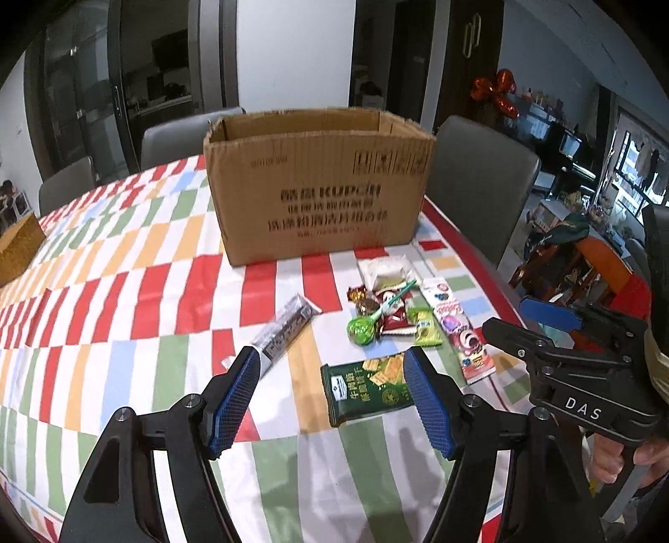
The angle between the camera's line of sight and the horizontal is 46°.
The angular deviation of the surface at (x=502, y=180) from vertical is 18°.
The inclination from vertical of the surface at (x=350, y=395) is 87°.
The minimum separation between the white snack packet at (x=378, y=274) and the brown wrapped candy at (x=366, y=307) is 0.015 m.
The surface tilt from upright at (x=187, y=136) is 30°.
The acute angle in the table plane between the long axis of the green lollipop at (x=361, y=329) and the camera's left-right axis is 47°.
